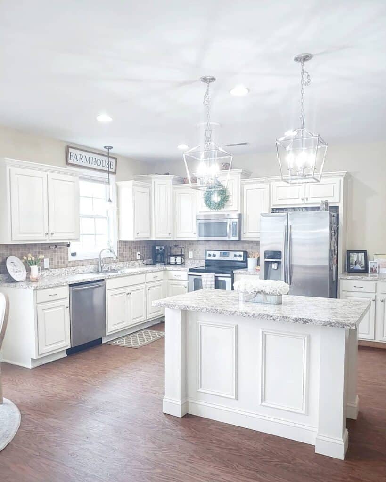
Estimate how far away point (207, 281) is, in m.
5.430
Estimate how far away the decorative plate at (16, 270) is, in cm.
421.9
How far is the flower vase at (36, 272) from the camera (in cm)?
425.0
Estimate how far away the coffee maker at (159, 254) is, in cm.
650.8
